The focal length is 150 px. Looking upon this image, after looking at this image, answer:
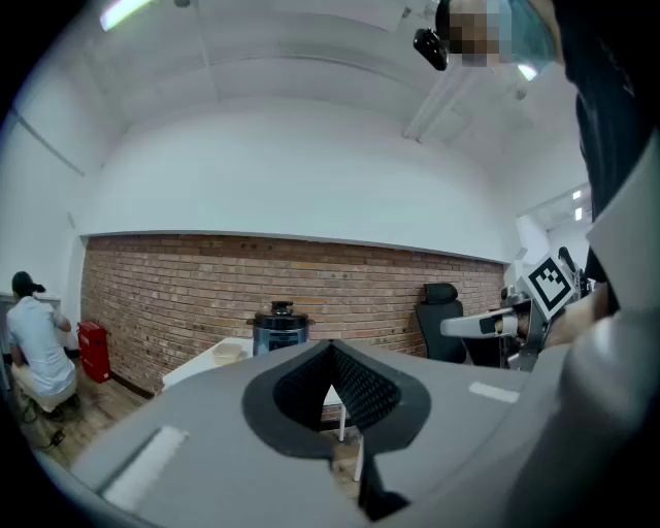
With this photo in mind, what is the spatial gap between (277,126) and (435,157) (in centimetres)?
179.7

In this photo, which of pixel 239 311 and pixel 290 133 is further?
pixel 290 133

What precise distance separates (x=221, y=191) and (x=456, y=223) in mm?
2066

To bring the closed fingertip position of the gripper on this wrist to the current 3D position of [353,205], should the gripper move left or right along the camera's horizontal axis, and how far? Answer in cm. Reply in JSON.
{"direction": "right", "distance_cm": 16.5}

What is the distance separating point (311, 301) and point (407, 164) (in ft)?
5.110

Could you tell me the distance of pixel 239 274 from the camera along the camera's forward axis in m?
0.967

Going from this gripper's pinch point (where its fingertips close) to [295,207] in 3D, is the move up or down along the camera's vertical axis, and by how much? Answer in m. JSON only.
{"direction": "up", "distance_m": 0.426}

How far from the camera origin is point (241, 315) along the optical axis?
921 mm

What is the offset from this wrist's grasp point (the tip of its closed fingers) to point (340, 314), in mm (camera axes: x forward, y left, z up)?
(940, -74, -293)

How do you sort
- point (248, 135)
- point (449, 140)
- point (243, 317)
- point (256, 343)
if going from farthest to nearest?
point (449, 140) > point (248, 135) > point (243, 317) > point (256, 343)

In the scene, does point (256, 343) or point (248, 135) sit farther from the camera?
point (248, 135)

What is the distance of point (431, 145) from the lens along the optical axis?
149.8 centimetres

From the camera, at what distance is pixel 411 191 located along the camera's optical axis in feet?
4.002

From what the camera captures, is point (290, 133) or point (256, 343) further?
point (290, 133)

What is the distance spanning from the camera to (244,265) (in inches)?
38.83

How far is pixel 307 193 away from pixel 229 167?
0.648m

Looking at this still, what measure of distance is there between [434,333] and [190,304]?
1782 millimetres

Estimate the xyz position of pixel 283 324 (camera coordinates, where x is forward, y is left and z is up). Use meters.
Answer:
(0.566, 0.177, -0.232)

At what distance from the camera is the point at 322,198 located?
40.42 inches

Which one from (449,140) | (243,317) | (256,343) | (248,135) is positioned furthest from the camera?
(449,140)

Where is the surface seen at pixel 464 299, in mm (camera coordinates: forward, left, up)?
(1319, -1433, -374)

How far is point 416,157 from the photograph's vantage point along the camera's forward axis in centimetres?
135.4

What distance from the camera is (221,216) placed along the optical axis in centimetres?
87.0

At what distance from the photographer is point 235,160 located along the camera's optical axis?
3.139 feet

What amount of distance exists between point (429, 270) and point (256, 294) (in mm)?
1437

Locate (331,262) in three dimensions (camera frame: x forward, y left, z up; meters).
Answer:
(1.106, -0.018, 0.013)

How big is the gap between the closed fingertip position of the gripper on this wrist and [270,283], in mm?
977
